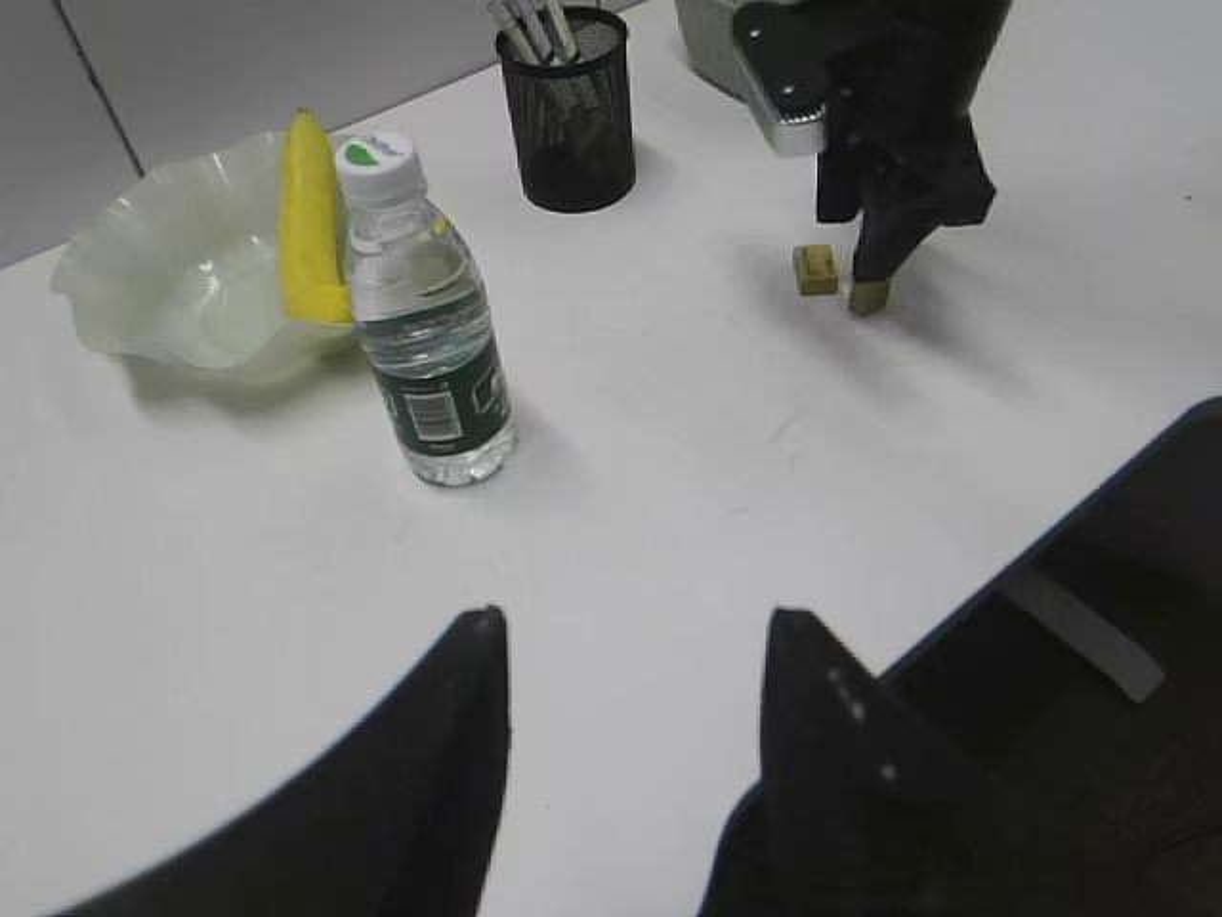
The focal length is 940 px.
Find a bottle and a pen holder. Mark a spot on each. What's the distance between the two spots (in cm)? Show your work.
Bottle: pixel (422, 316), depth ≈ 38.9 cm
Pen holder: pixel (569, 113), depth ≈ 57.1 cm
Difference across the image ≈ 15.3 cm
Depth difference = 57.1 − 38.9 = 18.2 cm
Distance = √(difference across the image² + depth difference²) = √(15.3² + 18.2²) = 23.8 cm
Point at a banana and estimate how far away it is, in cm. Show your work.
Position in the image: (316, 295)
Opposite edges: (279, 221), (334, 215)
Apparent size = √((334 − 279)² + (221 − 215)²) = 55 px
Real size ≈ 3.2 cm
Depth = focal length × real size ÷ apparent size = 940 × 3.2 ÷ 55 = 54.7 cm
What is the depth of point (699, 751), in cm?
36.4
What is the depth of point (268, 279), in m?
0.599
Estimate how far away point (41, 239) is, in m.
0.643
